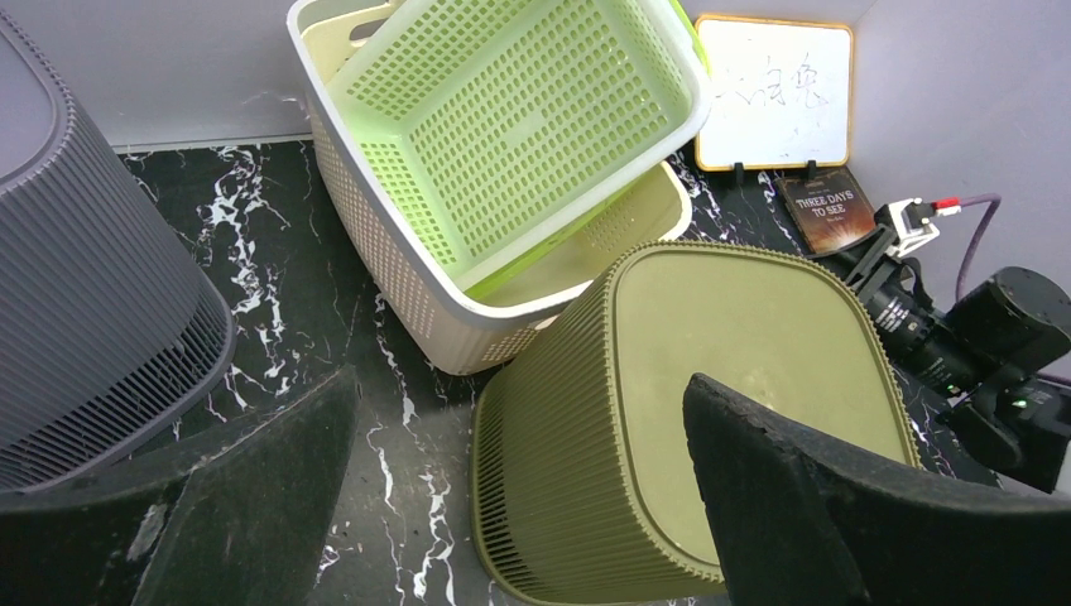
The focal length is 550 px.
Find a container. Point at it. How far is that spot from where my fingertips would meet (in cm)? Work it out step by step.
Where the fingertips would meet: pixel (518, 377), depth ≈ 14.9 cm
Container: pixel (730, 312), depth ≈ 33.9 cm
Ahead = object depth - fingertip depth = 33.9 - 14.9 = 19.0 cm
Right of the fingertips ≈ 12.9 cm
Down from the fingertips ≈ -1.6 cm
Straight-line distance = sqrt(ahead^2 + right^2 + down^2) = sqrt(19.0^2 + 12.9^2 + (-1.6)^2) = 23.0 cm
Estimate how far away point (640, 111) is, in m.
0.498
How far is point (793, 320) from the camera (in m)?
0.349
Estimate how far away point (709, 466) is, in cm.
12.9
